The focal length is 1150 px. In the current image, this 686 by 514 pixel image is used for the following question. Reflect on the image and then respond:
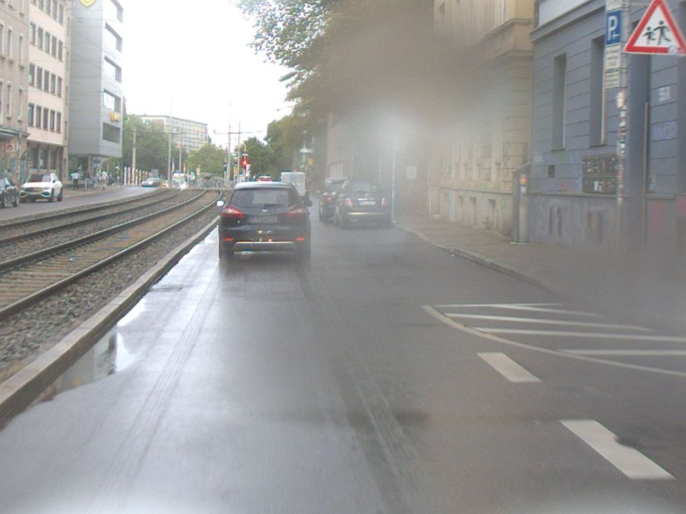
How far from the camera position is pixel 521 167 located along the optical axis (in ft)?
86.0

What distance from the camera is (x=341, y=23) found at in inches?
1954

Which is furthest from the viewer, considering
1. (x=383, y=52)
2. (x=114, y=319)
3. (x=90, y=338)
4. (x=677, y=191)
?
(x=383, y=52)

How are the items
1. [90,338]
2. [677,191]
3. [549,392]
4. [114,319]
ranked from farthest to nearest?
[677,191], [114,319], [90,338], [549,392]

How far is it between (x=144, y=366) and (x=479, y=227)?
74.6ft

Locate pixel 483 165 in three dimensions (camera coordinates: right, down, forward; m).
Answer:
(4.14, -2.57, 34.18)

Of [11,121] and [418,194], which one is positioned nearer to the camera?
[418,194]

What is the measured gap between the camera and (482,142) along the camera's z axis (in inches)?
1386

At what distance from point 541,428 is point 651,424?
752 mm

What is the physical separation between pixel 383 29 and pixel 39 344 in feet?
119

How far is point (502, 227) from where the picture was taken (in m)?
30.5

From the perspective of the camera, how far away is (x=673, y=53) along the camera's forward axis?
14.7 meters

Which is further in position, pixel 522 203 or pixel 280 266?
pixel 522 203

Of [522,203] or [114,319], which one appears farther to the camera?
[522,203]

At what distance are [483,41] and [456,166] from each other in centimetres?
597

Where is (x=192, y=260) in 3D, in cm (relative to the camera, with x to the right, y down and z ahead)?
(-287, 6, 2196)

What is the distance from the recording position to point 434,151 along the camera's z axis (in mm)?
43607

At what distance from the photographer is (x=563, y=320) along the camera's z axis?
42.7 ft

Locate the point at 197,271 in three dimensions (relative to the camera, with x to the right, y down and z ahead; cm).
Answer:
(-244, 23, 1922)

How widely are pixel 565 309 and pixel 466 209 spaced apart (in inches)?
869

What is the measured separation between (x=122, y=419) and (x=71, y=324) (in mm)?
4814

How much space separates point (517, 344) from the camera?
1130 centimetres

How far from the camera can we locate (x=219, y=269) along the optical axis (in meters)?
21.4
